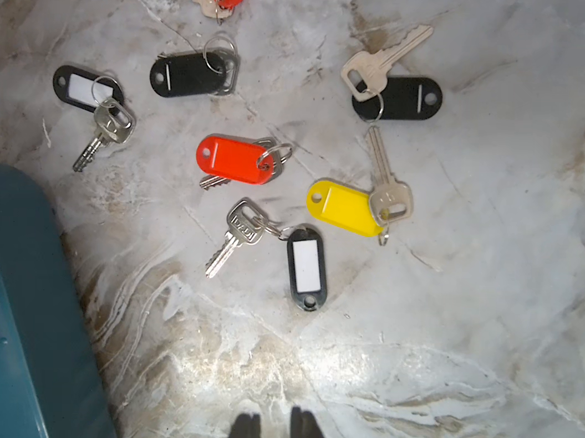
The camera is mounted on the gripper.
camera to pixel <398, 70> distance pls
Answer: Somewhere near 21.3 centimetres.
From the camera, how far is pixel <494, 258>?
Answer: About 21.8 centimetres.
Let me know the depth of pixel <80, 120>.
Answer: About 23.8 centimetres.
From where this photo was taken, how far away is pixel <69, 351>?
Answer: The depth is 22.1 centimetres.
